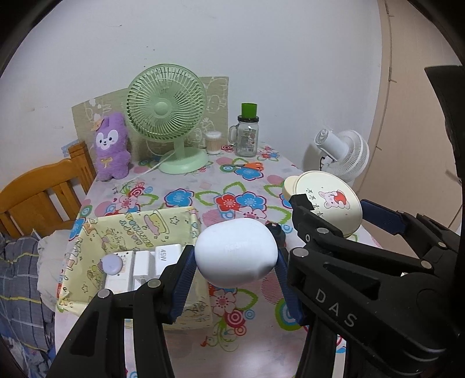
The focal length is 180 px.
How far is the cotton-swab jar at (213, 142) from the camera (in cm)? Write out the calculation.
Real size ≈ 8.7 cm
Opposite edges: (213, 130), (214, 154)
Size in pixels = √((214 − 213)² + (154 − 130)²) = 24 px
Distance from the camera = focal length × real size ÷ size in pixels = 180 × 8.7 ÷ 24 = 65.2 cm
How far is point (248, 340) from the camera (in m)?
0.191
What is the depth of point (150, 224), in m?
0.253
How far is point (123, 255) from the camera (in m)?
0.259
